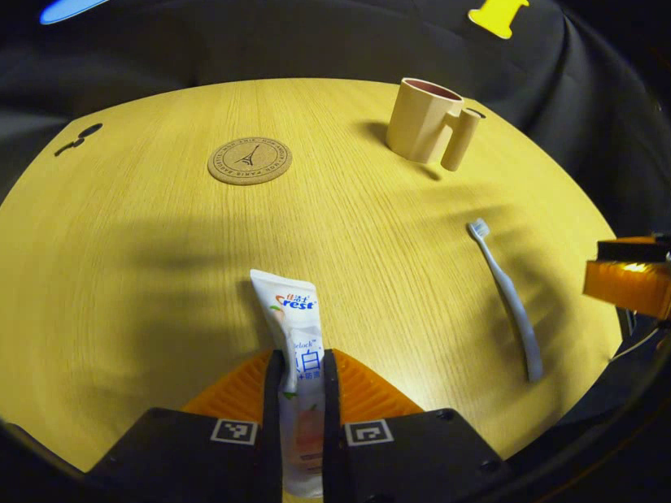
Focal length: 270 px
Q1. Estimate the distance that separates the cup at (420,119) and the counter at (127,268). (in m) Use a full sentence.
A1. Taking depth into account, the cup at (420,119) and the counter at (127,268) are 0.329 m apart.

Q2. From the camera, how far is the coaster at (250,161)? (in m) Use a full sentence.
A2. The coaster at (250,161) is at a depth of 0.246 m.

Q3. The toothpaste at (296,349) is how far from the toothbrush at (520,318)? (in m) Use a full sentence.
A3. Measured in 3D, the distance from the toothbrush at (520,318) to the toothpaste at (296,349) is 0.189 m.

Q4. Which of the point at (311,418) or the toothbrush at (520,318) is the shorter distance from the camera? Use a full sentence.
A4. Of the point at (311,418) and the toothbrush at (520,318), nearest the camera position is the point at (311,418).

